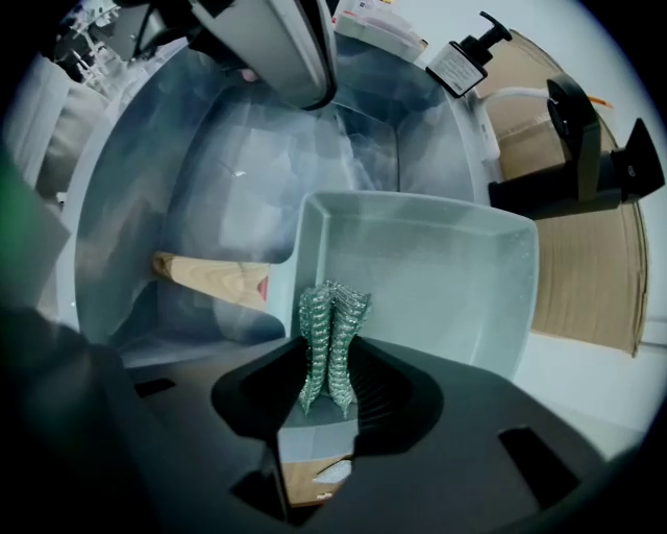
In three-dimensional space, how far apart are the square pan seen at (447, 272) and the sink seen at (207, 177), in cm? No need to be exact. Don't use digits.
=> thirty centimetres
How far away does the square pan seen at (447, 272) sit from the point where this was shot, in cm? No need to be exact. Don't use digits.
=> twelve centimetres
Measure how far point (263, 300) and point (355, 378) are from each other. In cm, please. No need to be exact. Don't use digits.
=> nine centimetres
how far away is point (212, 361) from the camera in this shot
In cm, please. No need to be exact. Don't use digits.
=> five centimetres
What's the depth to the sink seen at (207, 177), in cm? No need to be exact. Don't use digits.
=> sixteen centimetres
